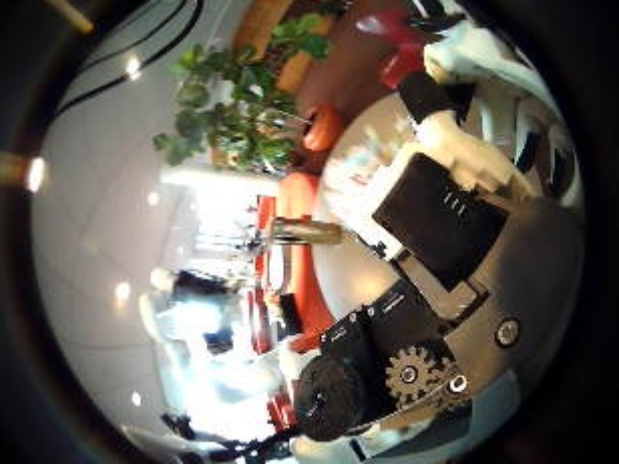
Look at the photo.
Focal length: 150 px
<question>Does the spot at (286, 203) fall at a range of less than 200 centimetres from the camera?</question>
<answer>nope</answer>
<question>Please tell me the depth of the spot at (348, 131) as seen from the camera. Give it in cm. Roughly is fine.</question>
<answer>59 centimetres</answer>
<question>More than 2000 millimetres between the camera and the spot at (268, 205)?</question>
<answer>yep</answer>
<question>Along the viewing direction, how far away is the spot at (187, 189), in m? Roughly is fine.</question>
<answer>3.69 metres</answer>
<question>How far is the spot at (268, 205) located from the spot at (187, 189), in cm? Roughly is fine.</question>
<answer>271 centimetres</answer>
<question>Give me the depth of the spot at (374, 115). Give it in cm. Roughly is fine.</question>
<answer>45 centimetres</answer>
